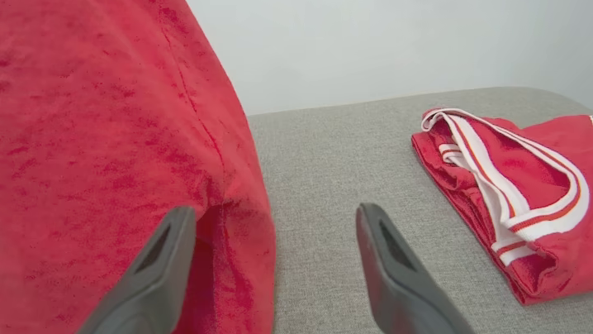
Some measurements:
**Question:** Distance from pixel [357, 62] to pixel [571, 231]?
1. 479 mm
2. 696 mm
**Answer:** 1

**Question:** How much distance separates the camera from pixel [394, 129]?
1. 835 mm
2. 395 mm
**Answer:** 2

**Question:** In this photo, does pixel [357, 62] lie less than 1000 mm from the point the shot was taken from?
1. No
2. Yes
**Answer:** 2

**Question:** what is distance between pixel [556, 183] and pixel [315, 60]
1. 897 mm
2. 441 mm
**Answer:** 2

